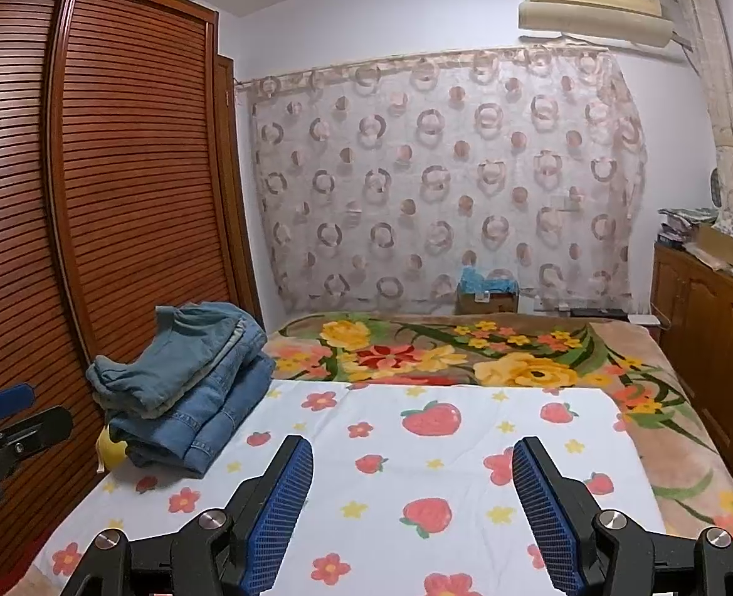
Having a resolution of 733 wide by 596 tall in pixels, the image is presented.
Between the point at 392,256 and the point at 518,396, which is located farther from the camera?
the point at 392,256

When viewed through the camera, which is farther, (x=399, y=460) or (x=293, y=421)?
(x=293, y=421)

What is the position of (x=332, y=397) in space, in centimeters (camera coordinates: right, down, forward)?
(-5.5, 15.6, 62.2)

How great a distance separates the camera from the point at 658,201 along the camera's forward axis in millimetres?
1738

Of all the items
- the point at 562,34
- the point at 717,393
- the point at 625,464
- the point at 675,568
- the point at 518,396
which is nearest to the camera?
the point at 675,568

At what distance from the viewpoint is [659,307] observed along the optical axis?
1.774m

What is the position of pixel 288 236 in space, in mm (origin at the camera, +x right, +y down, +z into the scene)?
(-498, -395, 2491)

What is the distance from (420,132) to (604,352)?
150.6 cm

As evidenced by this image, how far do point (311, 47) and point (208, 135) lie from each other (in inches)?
48.44

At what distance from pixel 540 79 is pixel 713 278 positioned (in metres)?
1.339

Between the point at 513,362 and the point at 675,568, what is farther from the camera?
the point at 513,362

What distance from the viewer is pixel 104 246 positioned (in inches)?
35.48

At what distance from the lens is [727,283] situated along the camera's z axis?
1139 mm

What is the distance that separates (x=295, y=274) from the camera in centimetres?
255.9

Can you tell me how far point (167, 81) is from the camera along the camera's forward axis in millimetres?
1048

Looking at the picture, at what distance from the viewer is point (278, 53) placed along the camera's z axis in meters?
2.146

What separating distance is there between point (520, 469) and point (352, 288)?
2.369 m

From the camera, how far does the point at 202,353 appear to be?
0.527 meters

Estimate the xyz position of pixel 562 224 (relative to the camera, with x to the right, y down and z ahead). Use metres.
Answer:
(1.041, -0.427, 1.965)

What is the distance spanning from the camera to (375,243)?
233.6 centimetres

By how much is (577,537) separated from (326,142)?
7.860ft

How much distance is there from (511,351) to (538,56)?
1.642 m

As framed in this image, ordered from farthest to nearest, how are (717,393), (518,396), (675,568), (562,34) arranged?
(562,34)
(717,393)
(518,396)
(675,568)
